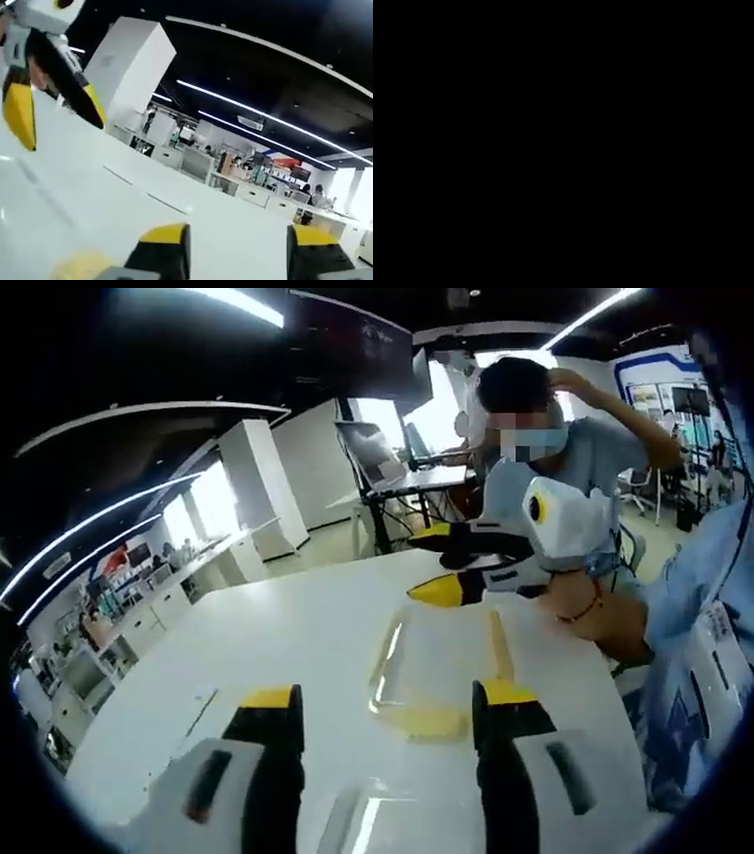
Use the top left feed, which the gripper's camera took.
(1) Does the camera see the surface at 105,154 at a greater distance than the surface at 157,154? (yes/no)
Solution: No
(2) How far is the surface at 129,186 from me, looking through this camera? Use a full sentence.
Solution: From the look of it, the surface at 129,186 is 0.51 m from the camera.
(3) What is the distance between the camera and the surface at 298,86? Use a full sentence.
Solution: In this image, the depth of the surface at 298,86 is roughly 3.10 m.
